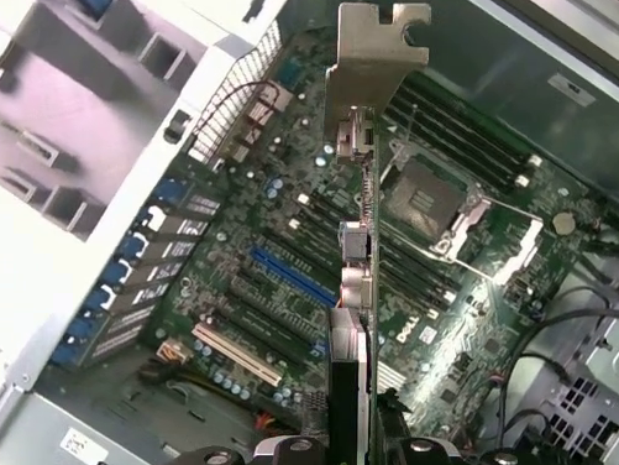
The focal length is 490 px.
Question: Which is closer to the camera if you compare point (580,281) and point (132,387)?
Answer: Point (132,387), it seems.

Question: How far back from the lens is point (571,196)?
Answer: Roughly 41.6 centimeters from the viewpoint.

Question: Report the point-to-point distance between point (132,387) and point (580,281).
Answer: Somewhere around 38.4 centimeters.

Question: What is the distance between point (244,116) and point (586,414), measured point to point?
Answer: Approximately 37.0 centimeters.

Question: Quick check: how far is point (561,135) from point (571,196)?
Answer: approx 7.4 centimeters

Question: What's the z-distance of point (244,116) from the camera?
Answer: Close to 40.0 centimeters.

Question: For this image, is point (586,414) less than 20 centimeters away from the camera?
Answer: No.

